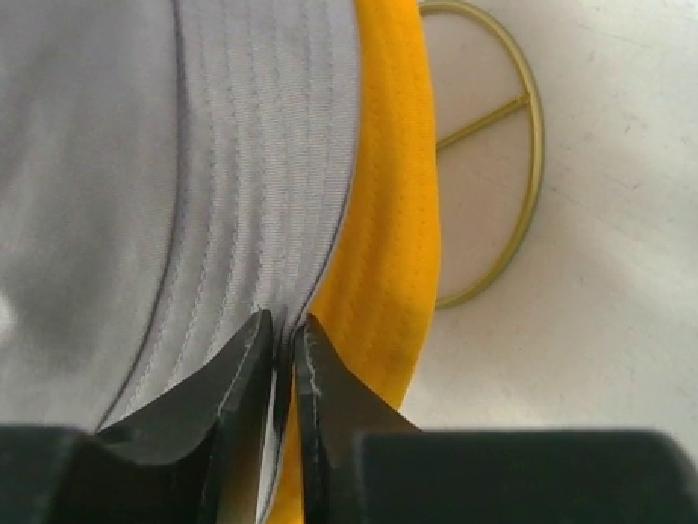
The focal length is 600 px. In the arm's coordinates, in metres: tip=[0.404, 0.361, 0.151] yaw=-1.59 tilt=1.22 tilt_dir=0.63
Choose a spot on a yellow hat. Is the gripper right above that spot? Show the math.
Yellow hat: pixel (376, 299)
Where the gripper would land: (286, 327)
Gap right in the picture ~ 0.006 m
Gap up in the picture ~ 0.006 m
Picture right, in the arm's axes = (cos(yaw), sin(yaw)) = (cos(-1.59), sin(-1.59)) = (-0.019, -1.000)
Picture up, in the arm's axes = (-sin(yaw), cos(yaw)) = (1.000, -0.019)
Move = gap right * picture right + gap up * picture up = 0.006 * (-0.019, -1.000) + 0.006 * (1.000, -0.019) = (0.006, -0.006) m
New position = tip + move = (0.404, 0.361) + (0.006, -0.006) = (0.410, 0.355) m
Length of the move = sqrt(0.006**2 + (-0.006)**2) = 0.008 m
Lined up (within 0.02 m)? 0.008 < 0.02, so yes
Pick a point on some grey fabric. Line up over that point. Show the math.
Grey fabric: pixel (26, 279)
Where the gripper would land: (286, 327)
Gap right in the picture ~ -0.072 m
Gap up in the picture ~ 0.009 m
Picture right, in the arm's axes = (cos(yaw), sin(yaw)) = (cos(-1.59), sin(-1.59)) = (-0.019, -1.000)
Picture up, in the arm's axes = (-sin(yaw), cos(yaw)) = (1.000, -0.019)
Move = gap right * picture right + gap up * picture up = -0.072 * (-0.019, -1.000) + 0.009 * (1.000, -0.019) = (0.010, 0.072) m
New position = tip + move = (0.404, 0.361) + (0.010, 0.072) = (0.414, 0.433) m
Length of the move = sqrt(0.010**2 + 0.072**2) = 0.073 m
Lined up to begin with (within 0.02 m)? 0.073 >= 0.02, so no
